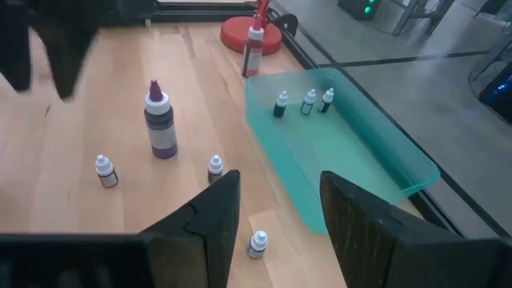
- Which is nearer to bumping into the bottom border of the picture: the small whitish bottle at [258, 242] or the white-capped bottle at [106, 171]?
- the small whitish bottle
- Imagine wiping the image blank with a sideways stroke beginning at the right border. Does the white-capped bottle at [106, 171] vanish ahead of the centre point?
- no
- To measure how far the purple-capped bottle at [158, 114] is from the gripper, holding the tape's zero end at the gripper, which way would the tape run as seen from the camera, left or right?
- left
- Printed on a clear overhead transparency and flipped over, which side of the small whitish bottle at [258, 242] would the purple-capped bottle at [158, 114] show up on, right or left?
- right
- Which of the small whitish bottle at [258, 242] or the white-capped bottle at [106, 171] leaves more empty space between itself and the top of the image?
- the small whitish bottle
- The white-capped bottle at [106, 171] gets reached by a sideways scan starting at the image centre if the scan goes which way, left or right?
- left
